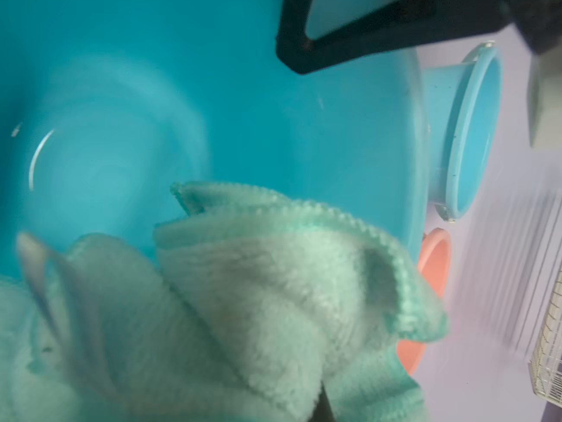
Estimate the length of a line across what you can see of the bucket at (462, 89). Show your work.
Real size ≈ 19.5 cm
Edges: (461, 63), (468, 208)
Apparent size = sqrt((468 - 461)^2 + (208 - 63)^2) = 145 px
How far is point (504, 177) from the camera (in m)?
0.511
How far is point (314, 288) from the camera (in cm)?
7.1
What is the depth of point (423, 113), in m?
0.147
